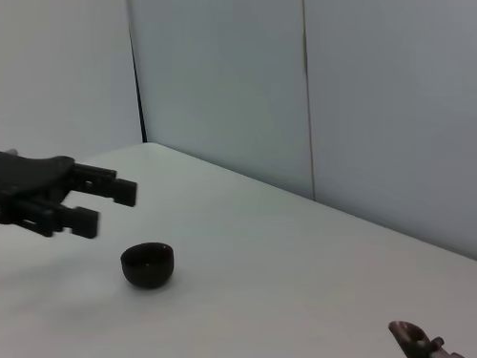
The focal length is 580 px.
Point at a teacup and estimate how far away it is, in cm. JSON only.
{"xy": [148, 264], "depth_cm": 54.9}
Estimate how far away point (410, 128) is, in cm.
58.1
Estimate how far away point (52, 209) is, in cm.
46.3
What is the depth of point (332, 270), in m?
0.555
